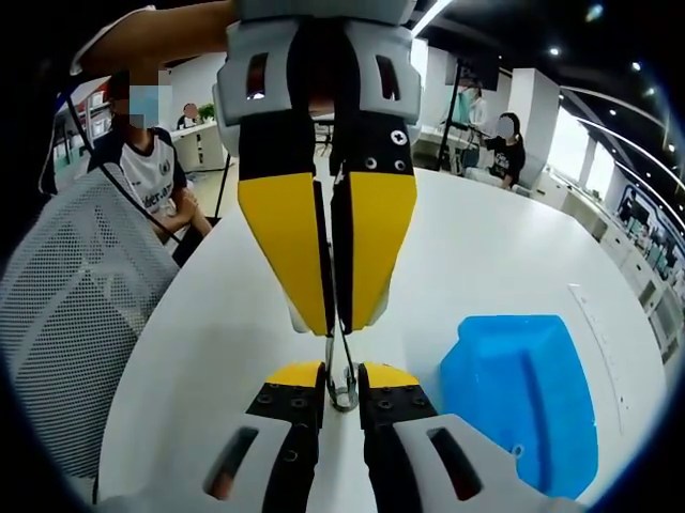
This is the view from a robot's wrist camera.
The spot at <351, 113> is 16 cm above the work surface.
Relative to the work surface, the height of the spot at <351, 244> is 12 cm.
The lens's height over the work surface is 16 cm.
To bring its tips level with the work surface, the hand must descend 3 cm.
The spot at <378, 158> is 14 cm above the work surface.
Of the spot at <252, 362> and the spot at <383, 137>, the spot at <252, 362> is lower.
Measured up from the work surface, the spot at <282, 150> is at 14 cm.
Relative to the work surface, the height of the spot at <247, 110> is 16 cm.
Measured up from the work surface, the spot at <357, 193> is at 13 cm.
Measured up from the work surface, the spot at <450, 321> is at 0 cm.
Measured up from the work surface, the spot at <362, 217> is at 13 cm.
